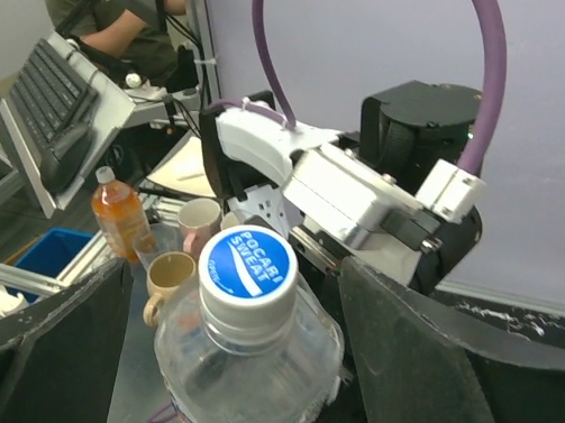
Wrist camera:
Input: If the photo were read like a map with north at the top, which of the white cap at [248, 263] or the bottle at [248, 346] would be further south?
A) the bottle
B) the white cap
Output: A
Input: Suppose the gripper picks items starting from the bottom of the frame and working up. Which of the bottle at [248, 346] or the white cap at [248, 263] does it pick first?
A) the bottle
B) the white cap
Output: A
